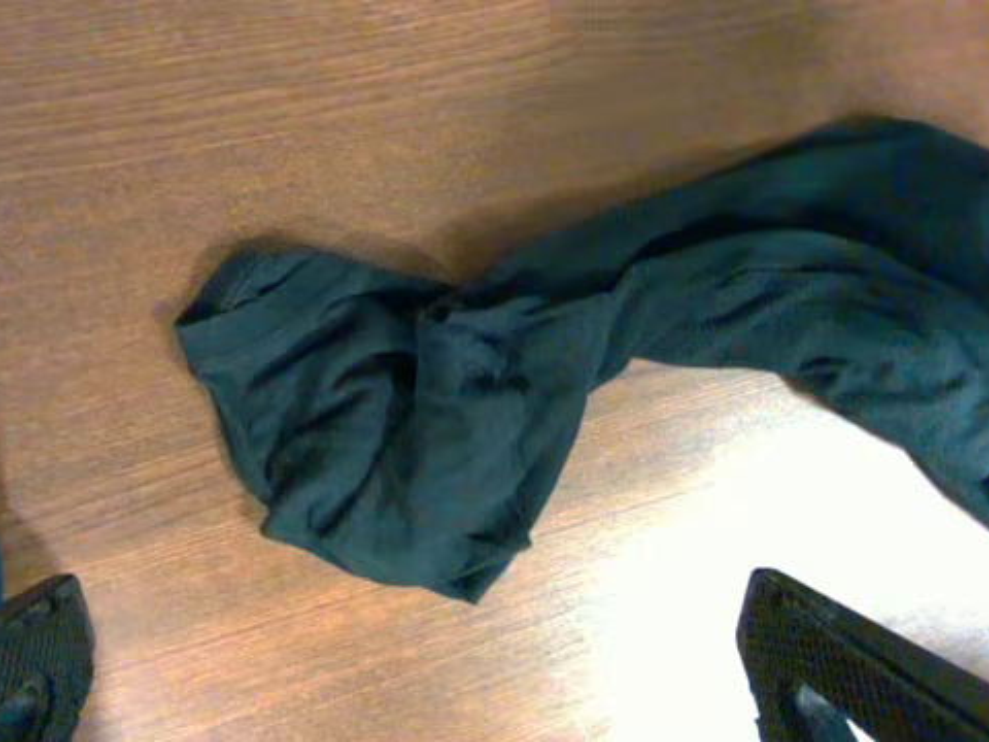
By how much, and which way, is the navy garment at (837, 268) off to the side of the gripper? No need to be exact. right: 0.24 m
From the fingertips, how far forward (along the gripper axis) is the navy garment at (837, 268)? No need to be exact. 0.29 m
